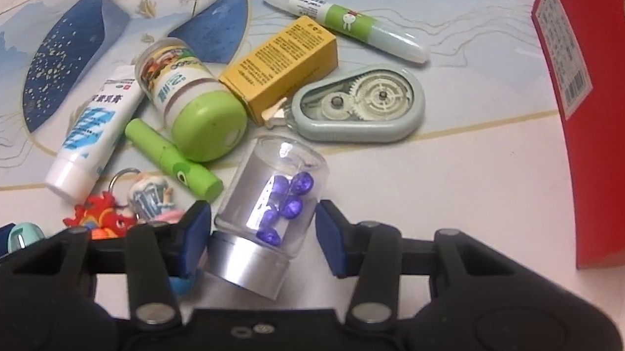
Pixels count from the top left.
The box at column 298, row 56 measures four centimetres across.
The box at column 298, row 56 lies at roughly twenty-two centimetres from the camera.
